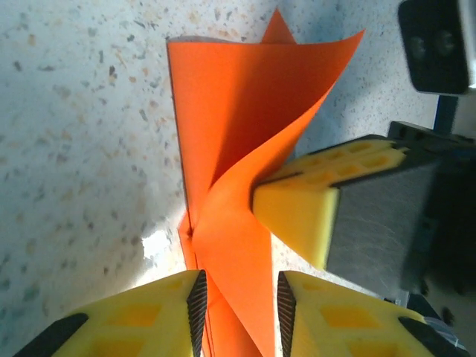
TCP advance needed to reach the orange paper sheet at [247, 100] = 4.8 cm
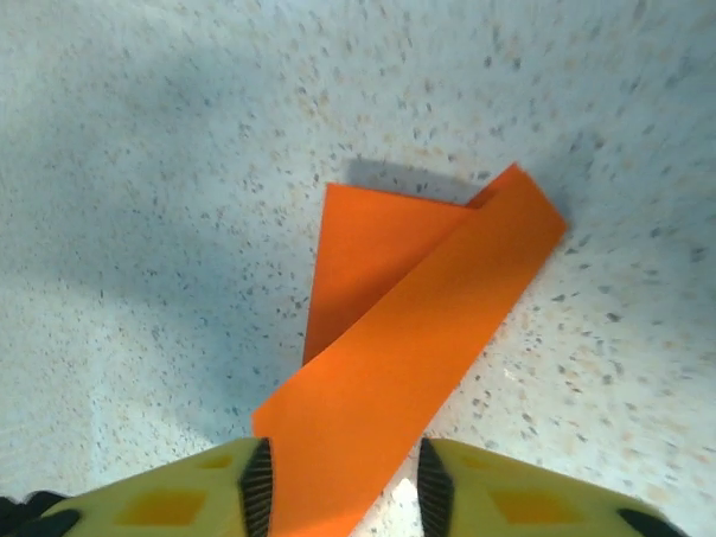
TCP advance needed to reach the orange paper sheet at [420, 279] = 5.4 cm
